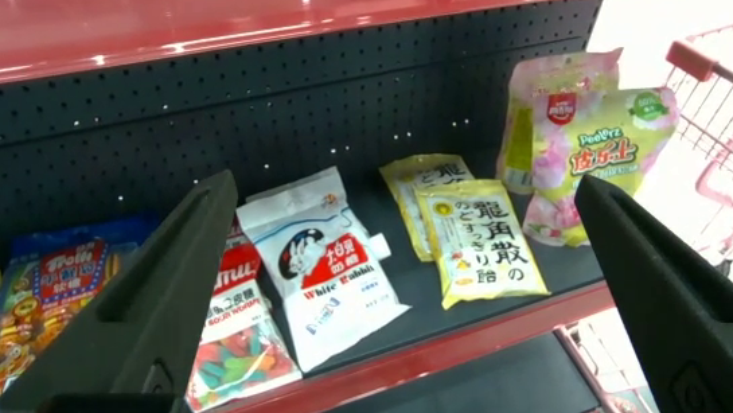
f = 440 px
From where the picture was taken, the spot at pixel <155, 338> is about 8.1 cm away.
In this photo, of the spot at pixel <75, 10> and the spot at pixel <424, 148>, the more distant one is the spot at pixel <424, 148>.
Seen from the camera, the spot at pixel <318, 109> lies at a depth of 57.7 cm.
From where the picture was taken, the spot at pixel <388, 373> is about 48.7 cm away.
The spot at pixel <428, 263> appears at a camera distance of 55.1 cm.
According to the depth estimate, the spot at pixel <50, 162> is 50.8 cm from the camera.
